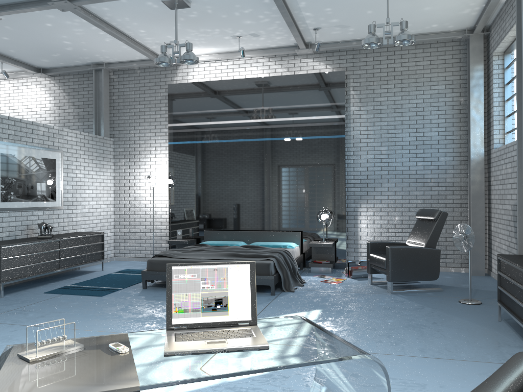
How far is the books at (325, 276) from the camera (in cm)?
725.8
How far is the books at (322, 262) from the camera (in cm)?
775.2
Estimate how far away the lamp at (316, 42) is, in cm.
736.3
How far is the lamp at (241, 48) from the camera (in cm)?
769.3
